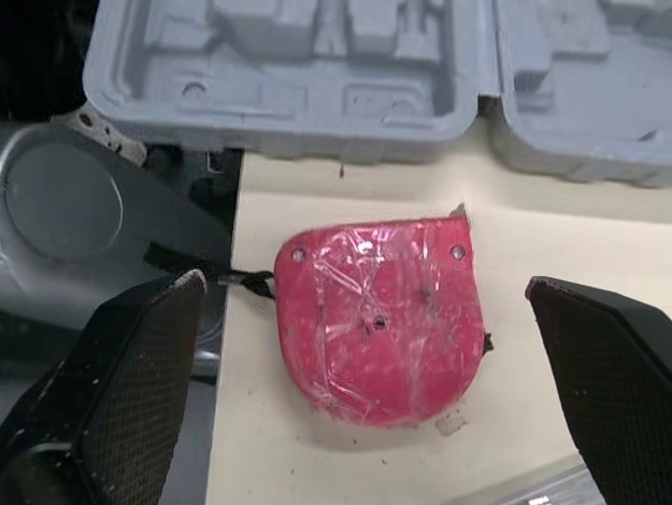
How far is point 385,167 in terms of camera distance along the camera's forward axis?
0.16 m

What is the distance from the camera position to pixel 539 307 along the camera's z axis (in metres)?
0.10

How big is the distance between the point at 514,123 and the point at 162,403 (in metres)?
0.12

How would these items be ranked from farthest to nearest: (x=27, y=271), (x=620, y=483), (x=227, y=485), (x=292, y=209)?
(x=27, y=271), (x=292, y=209), (x=227, y=485), (x=620, y=483)

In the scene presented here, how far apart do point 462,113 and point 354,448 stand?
102mm

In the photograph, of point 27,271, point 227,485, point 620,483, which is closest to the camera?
point 620,483

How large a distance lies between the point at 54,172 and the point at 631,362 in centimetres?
23.0

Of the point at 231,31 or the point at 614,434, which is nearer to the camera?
the point at 614,434

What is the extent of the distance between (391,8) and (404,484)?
0.15m

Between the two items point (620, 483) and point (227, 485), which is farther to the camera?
point (227, 485)

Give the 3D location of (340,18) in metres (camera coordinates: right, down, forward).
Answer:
(0.002, -0.079, 0.165)

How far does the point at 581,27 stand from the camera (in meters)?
0.17

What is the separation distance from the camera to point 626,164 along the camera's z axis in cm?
14.8

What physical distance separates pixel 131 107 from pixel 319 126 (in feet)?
0.18

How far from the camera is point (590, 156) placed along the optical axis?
145mm

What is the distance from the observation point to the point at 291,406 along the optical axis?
139mm

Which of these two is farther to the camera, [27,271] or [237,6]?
[27,271]

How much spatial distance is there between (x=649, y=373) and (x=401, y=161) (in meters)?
0.11

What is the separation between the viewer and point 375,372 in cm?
12.5

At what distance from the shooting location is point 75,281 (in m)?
0.22

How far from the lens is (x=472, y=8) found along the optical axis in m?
0.16

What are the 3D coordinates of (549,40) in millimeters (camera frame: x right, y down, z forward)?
(73, -73, 167)

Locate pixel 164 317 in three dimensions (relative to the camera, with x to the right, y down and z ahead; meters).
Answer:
(-0.028, 0.011, 0.078)
